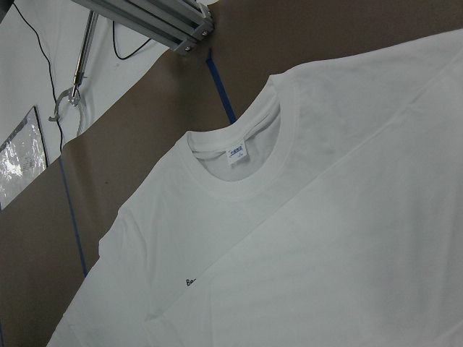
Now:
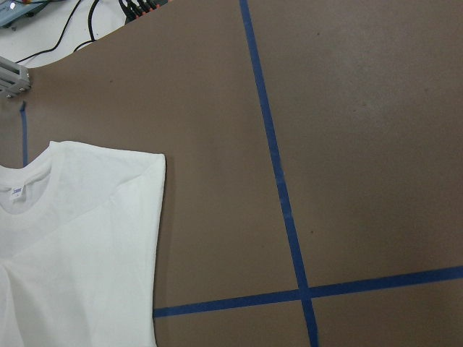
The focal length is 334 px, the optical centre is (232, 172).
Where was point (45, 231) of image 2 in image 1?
[296, 187]
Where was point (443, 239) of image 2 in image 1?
out of view
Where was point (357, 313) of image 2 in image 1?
out of view
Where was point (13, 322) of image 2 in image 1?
[283, 309]
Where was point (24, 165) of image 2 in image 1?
[234, 119]
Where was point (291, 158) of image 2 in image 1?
out of view
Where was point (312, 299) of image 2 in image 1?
out of view
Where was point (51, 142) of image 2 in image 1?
[271, 77]
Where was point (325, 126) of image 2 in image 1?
out of view
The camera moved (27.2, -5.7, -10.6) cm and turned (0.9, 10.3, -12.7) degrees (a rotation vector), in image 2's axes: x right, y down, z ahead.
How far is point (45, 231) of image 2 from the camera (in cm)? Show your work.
Same point in image 1: (296, 187)
Lens distortion: small
With the camera's turn undone = (296, 187) rotated by (-0.9, -10.3, 12.7) degrees = (230, 199)
Disparity in x = 230 - 45 = 185 px
Pixels from centre = 230 - 232 = -2 px
Depth = (focal length · move right - pixels from centre · move ahead) / disparity = (334 · 27.2 - (-2) · (-10.6)) / 185 = (9084.8 - 21.2) / 185 = 9063.6 / 185 = 49.0 cm
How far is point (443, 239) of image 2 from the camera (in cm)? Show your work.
Same point in image 1: out of view, so can't triangulate
Depth by eye ≈ 29.2 cm
